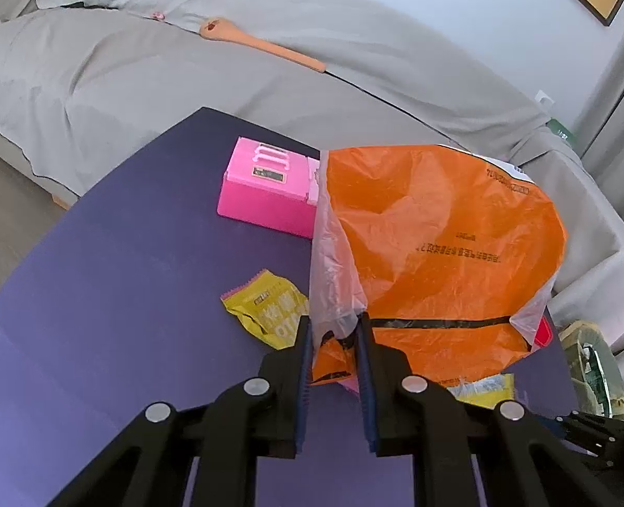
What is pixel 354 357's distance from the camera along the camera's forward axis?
0.106 meters

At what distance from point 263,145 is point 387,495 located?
302mm

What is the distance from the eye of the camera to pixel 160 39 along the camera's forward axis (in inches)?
26.85

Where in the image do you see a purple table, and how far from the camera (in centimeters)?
(101, 308), 17.6 centimeters

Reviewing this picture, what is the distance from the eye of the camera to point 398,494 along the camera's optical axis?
0.160 metres

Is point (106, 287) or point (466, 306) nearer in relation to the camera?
point (466, 306)

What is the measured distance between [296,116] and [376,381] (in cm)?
56.2

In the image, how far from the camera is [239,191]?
257mm

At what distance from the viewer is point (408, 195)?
121 millimetres

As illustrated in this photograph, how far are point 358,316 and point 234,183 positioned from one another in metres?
0.183

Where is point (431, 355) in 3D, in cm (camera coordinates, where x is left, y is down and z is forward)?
(-5.4, 4.7, 13.3)

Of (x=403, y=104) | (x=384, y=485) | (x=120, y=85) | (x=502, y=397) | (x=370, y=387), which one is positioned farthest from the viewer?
(x=403, y=104)

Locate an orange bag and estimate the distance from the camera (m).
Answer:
[439, 250], 0.124 m

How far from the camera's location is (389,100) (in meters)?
0.862

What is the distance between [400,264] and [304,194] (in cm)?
16.2

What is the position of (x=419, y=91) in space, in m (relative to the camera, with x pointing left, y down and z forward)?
(-0.320, -0.493, 0.840)

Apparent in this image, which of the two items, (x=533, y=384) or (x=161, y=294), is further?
(x=533, y=384)

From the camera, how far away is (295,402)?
73 millimetres

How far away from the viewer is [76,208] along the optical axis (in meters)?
0.216
